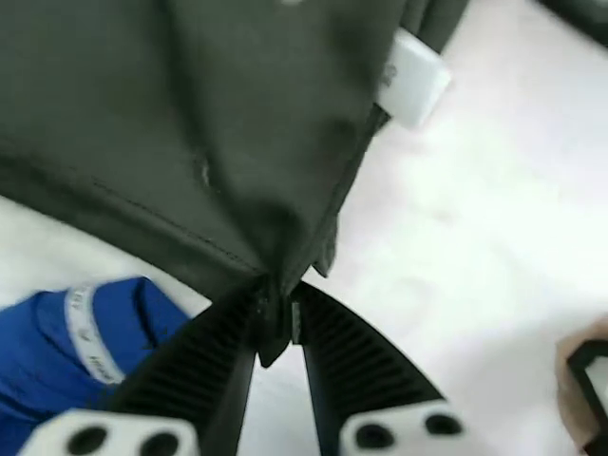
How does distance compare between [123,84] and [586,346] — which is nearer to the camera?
[123,84]

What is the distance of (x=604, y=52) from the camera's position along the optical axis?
0.14m

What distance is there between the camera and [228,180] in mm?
158

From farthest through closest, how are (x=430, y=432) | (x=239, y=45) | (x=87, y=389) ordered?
(x=87, y=389), (x=239, y=45), (x=430, y=432)

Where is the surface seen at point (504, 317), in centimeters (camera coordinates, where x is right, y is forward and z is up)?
(8.9, 19.1, -4.0)

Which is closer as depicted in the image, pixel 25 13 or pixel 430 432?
pixel 430 432

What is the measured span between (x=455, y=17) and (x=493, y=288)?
10.9cm

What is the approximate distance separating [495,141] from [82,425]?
0.15 metres

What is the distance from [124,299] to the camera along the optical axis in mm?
170

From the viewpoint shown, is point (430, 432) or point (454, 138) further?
point (454, 138)

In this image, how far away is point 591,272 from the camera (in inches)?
7.09

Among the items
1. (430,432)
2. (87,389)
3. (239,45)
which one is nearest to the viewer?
(430,432)

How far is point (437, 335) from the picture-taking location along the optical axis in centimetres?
19.6

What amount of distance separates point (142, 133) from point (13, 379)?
115 millimetres

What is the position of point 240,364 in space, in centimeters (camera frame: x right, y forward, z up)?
(-1.5, 10.0, -3.2)

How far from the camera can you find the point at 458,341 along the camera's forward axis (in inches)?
7.75

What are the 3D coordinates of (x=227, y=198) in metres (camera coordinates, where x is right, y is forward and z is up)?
(-0.029, 0.162, 0.011)

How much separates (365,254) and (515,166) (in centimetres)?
6.6

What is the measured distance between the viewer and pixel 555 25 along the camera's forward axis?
14.2 centimetres

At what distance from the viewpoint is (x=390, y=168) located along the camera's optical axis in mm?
163

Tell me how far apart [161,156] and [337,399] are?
0.11 metres

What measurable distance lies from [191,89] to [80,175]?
2.23 inches

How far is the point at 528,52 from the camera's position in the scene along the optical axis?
0.478 feet
